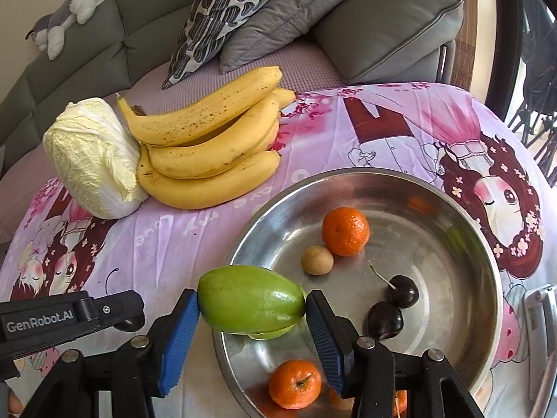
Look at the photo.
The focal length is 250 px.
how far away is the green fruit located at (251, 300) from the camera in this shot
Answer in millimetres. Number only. 110
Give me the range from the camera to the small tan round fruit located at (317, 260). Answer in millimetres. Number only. 190
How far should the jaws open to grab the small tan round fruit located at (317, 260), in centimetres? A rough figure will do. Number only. 3
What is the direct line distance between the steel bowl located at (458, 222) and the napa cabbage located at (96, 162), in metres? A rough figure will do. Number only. 0.36
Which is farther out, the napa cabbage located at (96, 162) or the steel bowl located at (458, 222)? napa cabbage
